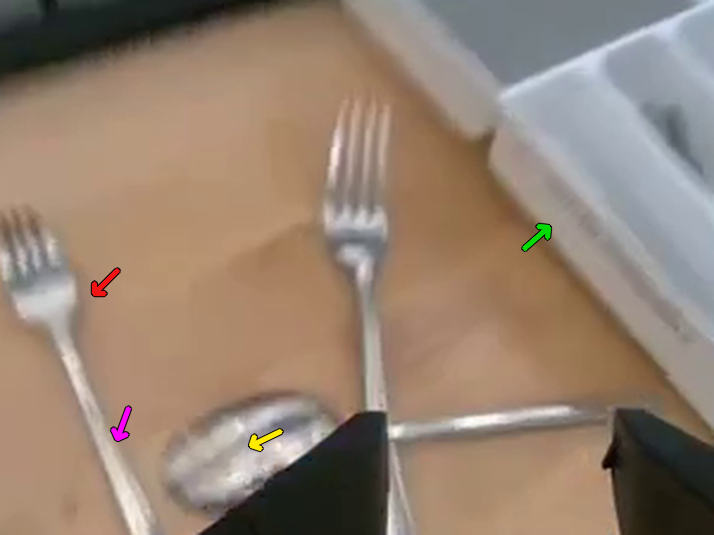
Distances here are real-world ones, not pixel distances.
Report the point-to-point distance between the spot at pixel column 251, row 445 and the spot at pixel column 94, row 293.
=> That's roughly 3.3 inches.
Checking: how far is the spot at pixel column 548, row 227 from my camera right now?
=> Roughly 13.4 inches.
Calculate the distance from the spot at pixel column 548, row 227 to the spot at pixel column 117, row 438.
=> Best guess: 7.8 inches.
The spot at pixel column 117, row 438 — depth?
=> It's 10.4 inches away.
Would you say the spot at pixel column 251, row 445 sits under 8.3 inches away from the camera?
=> Nope
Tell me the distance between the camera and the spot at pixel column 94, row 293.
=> Around 11.5 inches.
